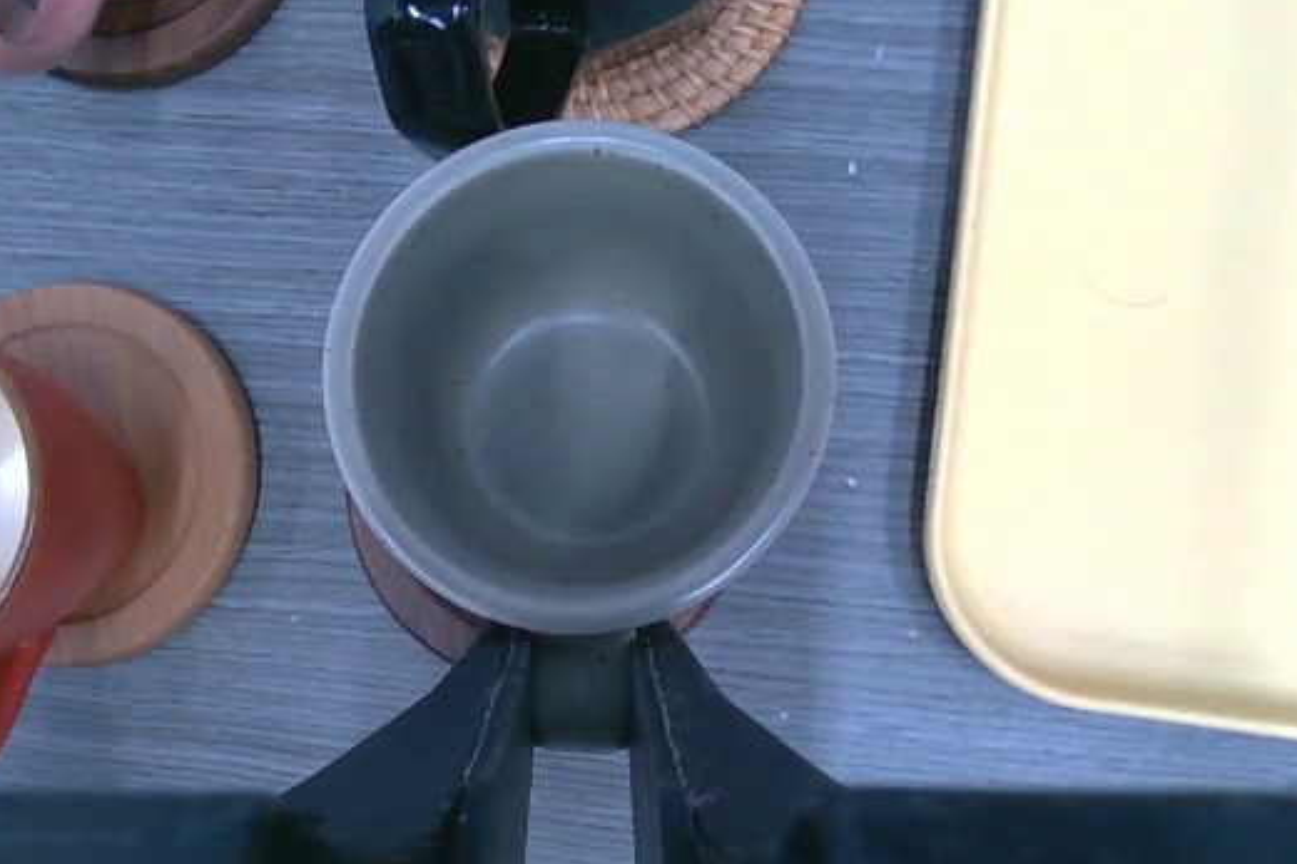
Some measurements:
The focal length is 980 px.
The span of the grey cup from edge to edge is 6.6 cm.
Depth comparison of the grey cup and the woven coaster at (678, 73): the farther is the woven coaster.
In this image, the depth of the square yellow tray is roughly 20.5 cm.
